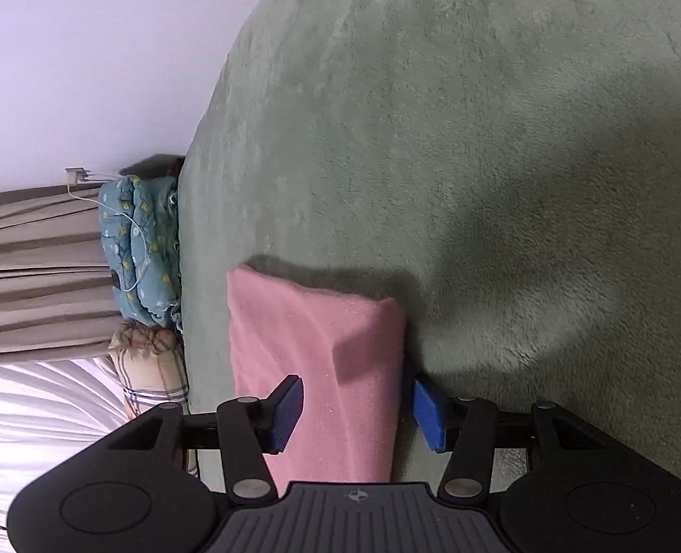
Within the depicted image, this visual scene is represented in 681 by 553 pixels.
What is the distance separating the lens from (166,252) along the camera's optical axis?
1275 mm

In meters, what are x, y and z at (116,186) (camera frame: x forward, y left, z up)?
(1.206, 0.890, 0.367)

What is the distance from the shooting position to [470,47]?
4.42 inches

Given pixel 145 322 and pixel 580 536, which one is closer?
pixel 580 536

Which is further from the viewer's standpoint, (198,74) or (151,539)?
(198,74)

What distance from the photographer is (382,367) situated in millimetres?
132

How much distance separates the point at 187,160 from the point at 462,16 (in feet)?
3.733

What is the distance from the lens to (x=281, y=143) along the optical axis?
279mm

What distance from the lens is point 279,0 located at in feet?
1.029

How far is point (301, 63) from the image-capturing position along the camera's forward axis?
0.811 feet

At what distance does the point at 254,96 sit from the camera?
1.163ft

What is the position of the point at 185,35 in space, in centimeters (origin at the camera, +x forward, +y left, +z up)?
(53.4, 30.3, 46.6)

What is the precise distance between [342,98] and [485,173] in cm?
11.5

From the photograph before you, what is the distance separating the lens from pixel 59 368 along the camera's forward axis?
55.40 inches

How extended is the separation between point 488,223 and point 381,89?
0.092 metres

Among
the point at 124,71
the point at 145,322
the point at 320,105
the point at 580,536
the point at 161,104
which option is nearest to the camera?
the point at 580,536

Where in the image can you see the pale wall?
(94,60)

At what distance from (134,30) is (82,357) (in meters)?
1.563
